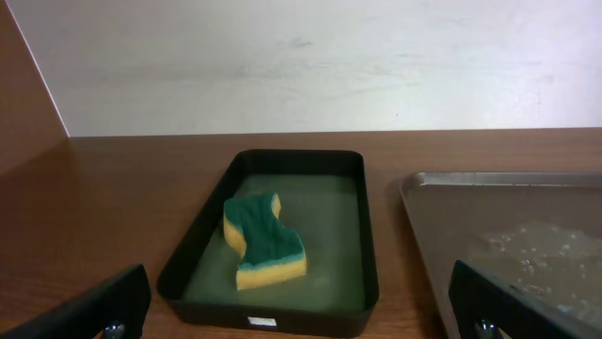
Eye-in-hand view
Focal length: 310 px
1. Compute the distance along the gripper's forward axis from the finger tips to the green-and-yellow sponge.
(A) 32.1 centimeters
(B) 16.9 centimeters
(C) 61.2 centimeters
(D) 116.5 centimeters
(B)
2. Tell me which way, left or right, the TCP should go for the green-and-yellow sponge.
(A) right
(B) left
(B)
